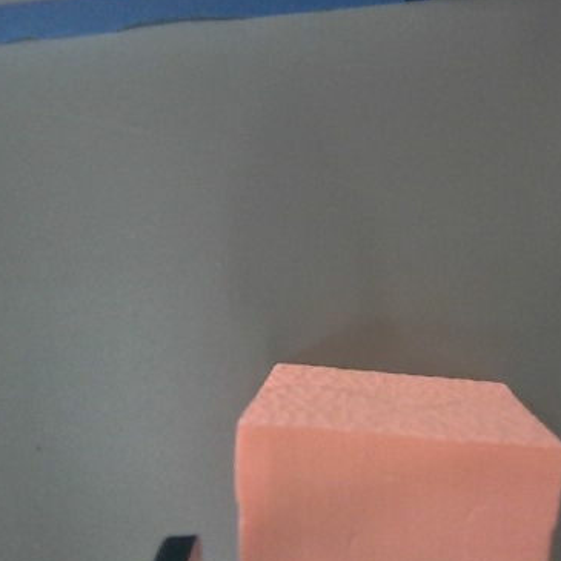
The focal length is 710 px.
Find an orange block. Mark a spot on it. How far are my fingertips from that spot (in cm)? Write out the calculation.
Where the fingertips would meet: pixel (382, 559), depth ~ 16.0 cm
Orange block: pixel (398, 495), depth ~ 12.7 cm
Forward = object depth - fingertip depth = 12.7 - 16.0 = -3.3 cm
Right of the fingertips ~ 0.0 cm
Down from the fingertips ~ -2.3 cm
Total distance = sqrt(forward**2 + right**2 + down**2) = sqrt((-3.3)**2 + 0.0**2 + (-2.3)**2) = 4.0 cm
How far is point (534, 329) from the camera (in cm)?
18.2
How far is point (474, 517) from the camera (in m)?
0.126
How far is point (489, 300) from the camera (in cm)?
18.2
